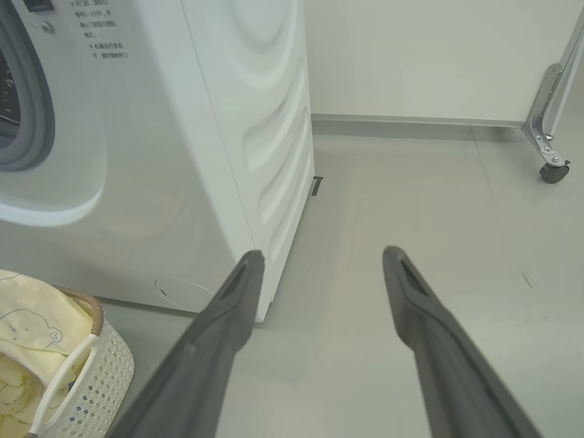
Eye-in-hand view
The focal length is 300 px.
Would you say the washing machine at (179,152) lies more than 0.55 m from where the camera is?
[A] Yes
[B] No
B

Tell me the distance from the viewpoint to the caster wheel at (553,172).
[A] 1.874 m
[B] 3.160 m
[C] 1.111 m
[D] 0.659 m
D

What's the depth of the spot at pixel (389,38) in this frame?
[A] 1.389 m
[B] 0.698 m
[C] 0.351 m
B

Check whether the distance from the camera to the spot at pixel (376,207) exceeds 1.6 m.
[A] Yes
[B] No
B

